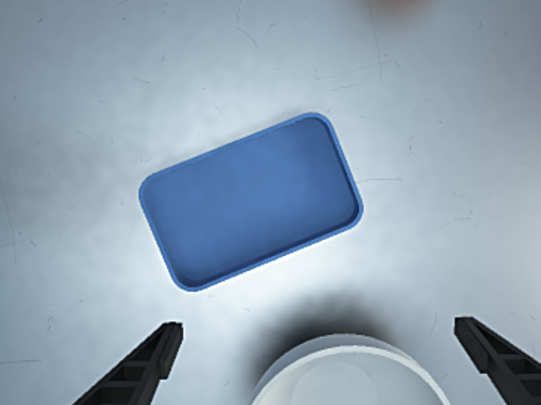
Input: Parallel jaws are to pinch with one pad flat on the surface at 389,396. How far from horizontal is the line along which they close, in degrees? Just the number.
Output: 53
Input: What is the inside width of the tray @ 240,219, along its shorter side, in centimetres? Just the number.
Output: 5.4
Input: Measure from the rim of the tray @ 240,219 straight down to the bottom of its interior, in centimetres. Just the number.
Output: 1.1
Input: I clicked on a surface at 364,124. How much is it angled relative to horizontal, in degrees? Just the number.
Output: 0
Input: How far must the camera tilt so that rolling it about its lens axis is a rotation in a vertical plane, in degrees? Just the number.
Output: 84
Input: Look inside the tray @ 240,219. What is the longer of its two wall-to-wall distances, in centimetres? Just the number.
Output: 9.1
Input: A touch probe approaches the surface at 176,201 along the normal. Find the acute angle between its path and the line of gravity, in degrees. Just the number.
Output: 0
